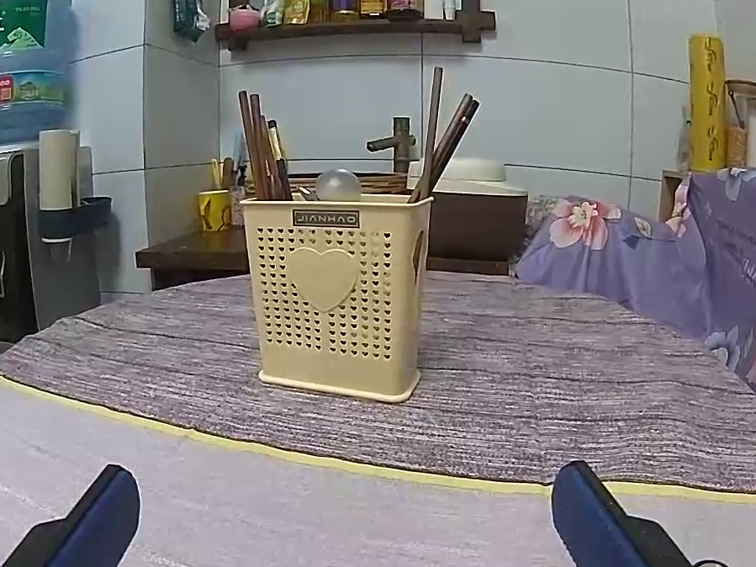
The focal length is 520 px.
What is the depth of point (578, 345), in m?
0.50
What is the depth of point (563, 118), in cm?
123.7
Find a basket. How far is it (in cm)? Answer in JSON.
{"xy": [336, 272], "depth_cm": 38.3}
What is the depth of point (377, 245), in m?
0.37
